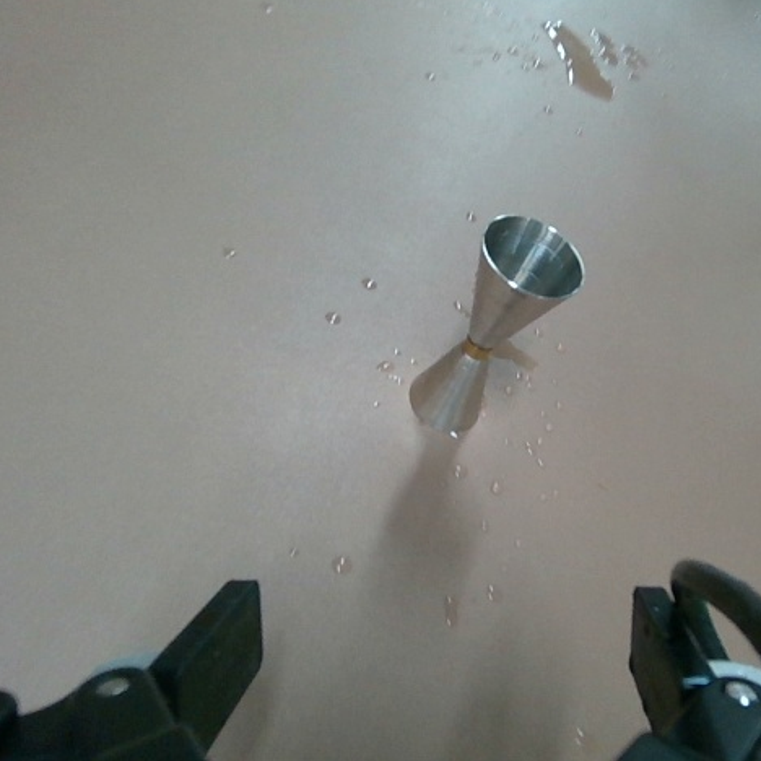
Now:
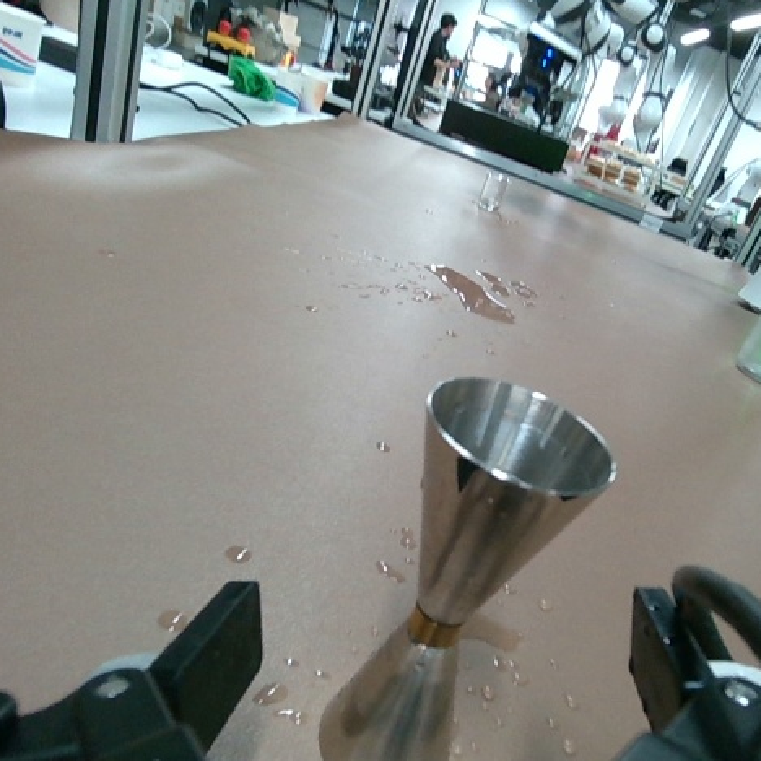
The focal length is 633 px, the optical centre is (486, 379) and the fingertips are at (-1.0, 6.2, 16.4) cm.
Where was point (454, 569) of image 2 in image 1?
[487, 322]
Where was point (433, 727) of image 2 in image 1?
[470, 400]
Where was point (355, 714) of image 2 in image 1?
[429, 385]
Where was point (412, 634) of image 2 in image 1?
[463, 350]
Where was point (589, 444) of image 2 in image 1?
[574, 266]
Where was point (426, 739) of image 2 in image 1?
[466, 405]
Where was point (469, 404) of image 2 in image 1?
[510, 230]
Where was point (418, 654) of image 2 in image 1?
[465, 361]
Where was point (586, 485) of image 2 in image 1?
[565, 291]
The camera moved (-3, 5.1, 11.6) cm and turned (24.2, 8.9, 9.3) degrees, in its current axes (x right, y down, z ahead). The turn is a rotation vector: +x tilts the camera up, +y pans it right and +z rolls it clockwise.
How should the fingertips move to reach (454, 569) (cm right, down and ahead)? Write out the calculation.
In image 1: (487, 322)
Lens distortion: small
Corrected for the turn = (487, 322) rotated by (-24.2, -8.9, -9.3) degrees = (397, 607)
Disparity in x = 397 − 454 = -57 px
Pixels from centre = 397 − 486 = -89 px
Depth = (focal length × move right − pixels from centre × move ahead) / disparity = (633 × (-3) − (-89) × 11.6) / (-57) = (-1899 − (-1032.4)) / (-57) = -866.6 / (-57) = 15.2 cm
Right of the camera = (x − centre x) × depth / focal length = (454 − 486) × 15.2 / 633 = -0.8 cm
Down from the camera = (y − centre y) × depth / focal length = (569 − 379) × 15.2 / 633 = 4.6 cm
Offset = (right, down, depth) − fingertips = (-0.8, 4.6, 15.2) − (-1.0, 6.2, 16.4) = (0.2, -1.6, -1.2) cm
Is that point where the fingertips would close? maybe
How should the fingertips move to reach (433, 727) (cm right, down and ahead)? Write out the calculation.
In image 1: (470, 400)
Lens distortion: small
Corrected for the turn = (470, 400) rotated by (-24.2, -8.9, -9.3) degrees = (390, 703)
Disparity in x = 390 − 433 = -43 px
Pixels from centre = 390 − 486 = -96 px
Depth = (focal length × move right − pixels from centre × move ahead) / disparity = (633 × (-3) − (-96) × 11.6) / (-43) = (-1899 − (-1113.6)) / (-43) = -785.4 / (-43) = 18.3 cm
Right of the camera = (x − centre x) × depth / focal length = (433 − 486) × 18.3 / 633 = -1.5 cm
Down from the camera = (y − centre y) × depth / focal length = (727 − 379) × 18.3 / 633 = 10.1 cm
Offset = (right, down, depth) − fingertips = (-1.5, 10.1, 18.3) − (-1.0, 6.2, 16.4) = (-0.5, 3.9, 1.9) cm
Is that point where the fingertips would close? no
